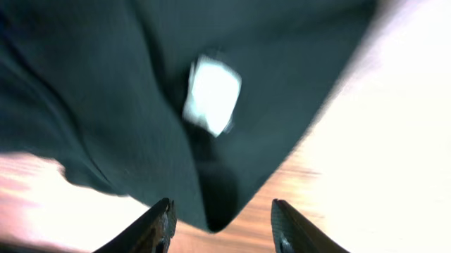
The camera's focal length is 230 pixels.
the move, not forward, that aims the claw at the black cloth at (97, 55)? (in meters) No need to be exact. Left: 0.08 metres, then up: 0.05 metres
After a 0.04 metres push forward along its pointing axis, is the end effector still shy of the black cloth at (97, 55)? Yes
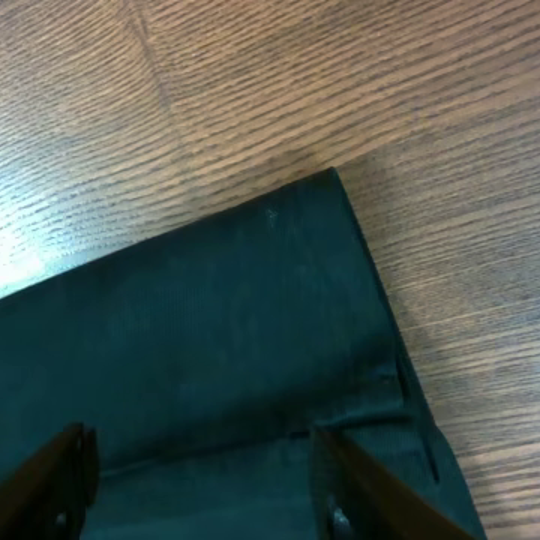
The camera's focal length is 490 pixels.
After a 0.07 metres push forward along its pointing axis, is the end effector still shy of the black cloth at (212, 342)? Yes
